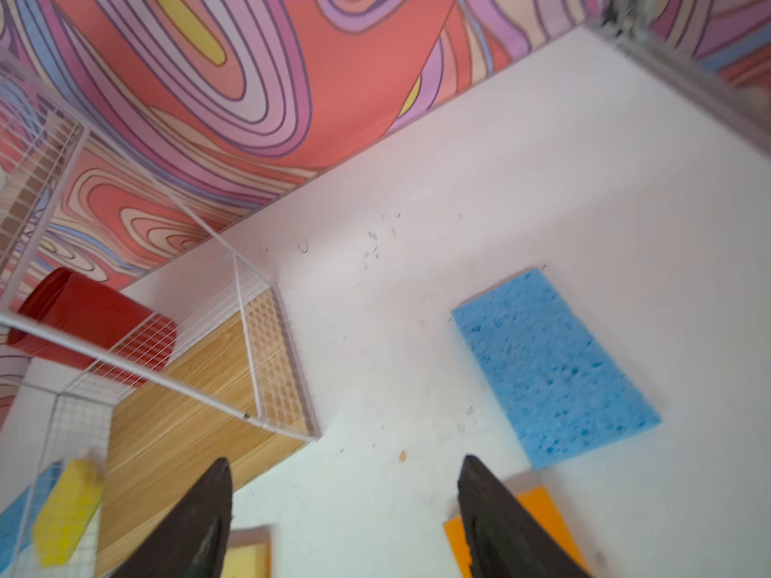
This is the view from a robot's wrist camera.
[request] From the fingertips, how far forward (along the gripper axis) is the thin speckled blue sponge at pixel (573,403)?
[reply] 95 millimeters in the pointing direction.
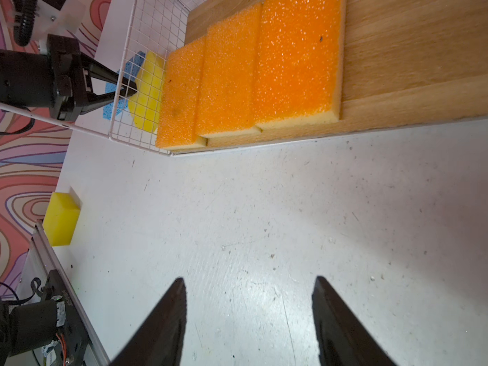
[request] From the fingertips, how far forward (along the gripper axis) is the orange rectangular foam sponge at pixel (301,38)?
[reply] 138 millimeters in the pointing direction.
